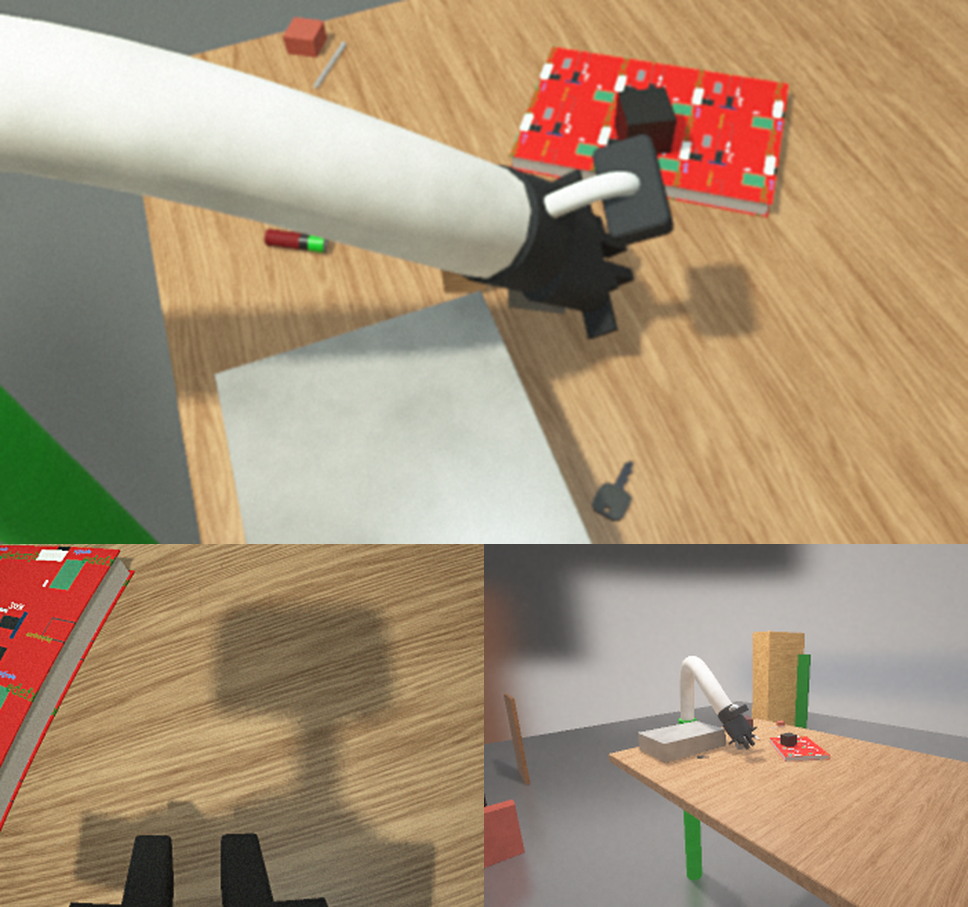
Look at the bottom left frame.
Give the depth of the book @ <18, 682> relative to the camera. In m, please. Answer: I'd estimate 0.162 m.
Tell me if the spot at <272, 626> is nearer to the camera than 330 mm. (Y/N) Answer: Y
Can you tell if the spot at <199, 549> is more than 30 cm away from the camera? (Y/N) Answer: N
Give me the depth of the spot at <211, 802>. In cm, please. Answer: Maybe 14.2 cm.
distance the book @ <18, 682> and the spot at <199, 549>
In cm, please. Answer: Best guess: 10.1 cm.
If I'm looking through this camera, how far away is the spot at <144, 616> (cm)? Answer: 17.9 cm from the camera.
